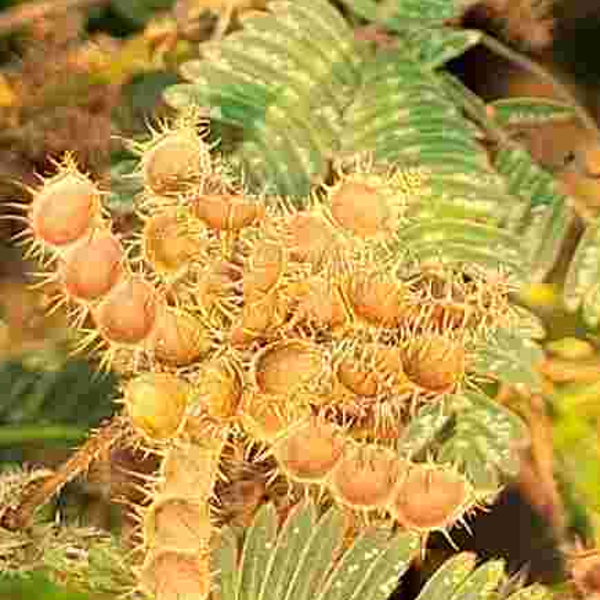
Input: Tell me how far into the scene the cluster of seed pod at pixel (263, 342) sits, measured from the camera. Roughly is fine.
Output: ~6 in
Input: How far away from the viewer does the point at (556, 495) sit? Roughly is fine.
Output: ~8 in
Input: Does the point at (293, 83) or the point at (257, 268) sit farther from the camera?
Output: the point at (293, 83)
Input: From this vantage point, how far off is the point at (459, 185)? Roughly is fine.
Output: ~7 in
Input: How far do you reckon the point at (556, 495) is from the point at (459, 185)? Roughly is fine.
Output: ~1 in
